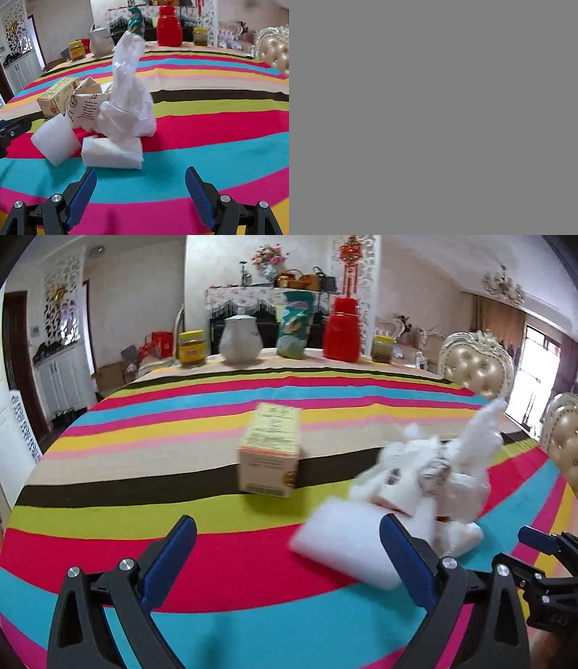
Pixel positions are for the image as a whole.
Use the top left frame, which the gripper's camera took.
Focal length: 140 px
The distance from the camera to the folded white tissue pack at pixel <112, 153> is 147 millimetres.
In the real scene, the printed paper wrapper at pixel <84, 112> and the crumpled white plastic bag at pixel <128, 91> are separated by 62 millimetres, point to point.
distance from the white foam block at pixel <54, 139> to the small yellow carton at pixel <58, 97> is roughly 138 millimetres
